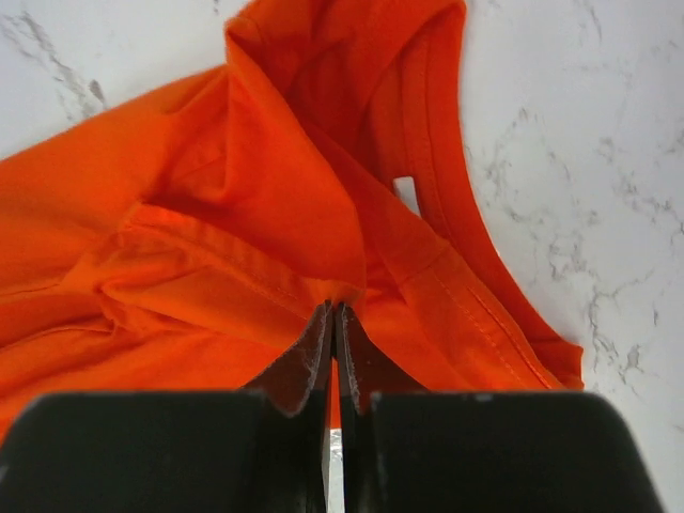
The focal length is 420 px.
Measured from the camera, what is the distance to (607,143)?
19.0 cm

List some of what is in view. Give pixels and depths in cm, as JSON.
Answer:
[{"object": "cloth", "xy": [333, 257], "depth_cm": 21.8}, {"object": "neckline", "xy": [449, 203], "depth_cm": 20.5}]

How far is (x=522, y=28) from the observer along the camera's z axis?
0.636 feet

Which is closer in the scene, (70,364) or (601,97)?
(601,97)

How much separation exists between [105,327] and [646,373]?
30.1 centimetres

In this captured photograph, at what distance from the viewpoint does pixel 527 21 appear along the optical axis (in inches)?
7.60

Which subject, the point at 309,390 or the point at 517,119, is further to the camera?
the point at 517,119

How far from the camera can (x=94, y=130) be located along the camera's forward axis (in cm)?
23.6

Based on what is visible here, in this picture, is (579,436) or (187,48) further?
(187,48)

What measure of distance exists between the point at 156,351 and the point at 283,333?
0.284 feet

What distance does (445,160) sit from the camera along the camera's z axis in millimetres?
204

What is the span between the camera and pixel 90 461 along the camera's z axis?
3.1 centimetres

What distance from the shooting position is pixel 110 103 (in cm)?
25.5

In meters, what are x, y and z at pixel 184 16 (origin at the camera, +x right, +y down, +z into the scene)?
(-0.089, -0.138, 0.236)

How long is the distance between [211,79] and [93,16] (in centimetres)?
10.5

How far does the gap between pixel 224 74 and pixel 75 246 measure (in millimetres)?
141

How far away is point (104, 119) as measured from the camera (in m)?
0.233

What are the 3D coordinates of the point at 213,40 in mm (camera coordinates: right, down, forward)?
(-72, -123, 233)
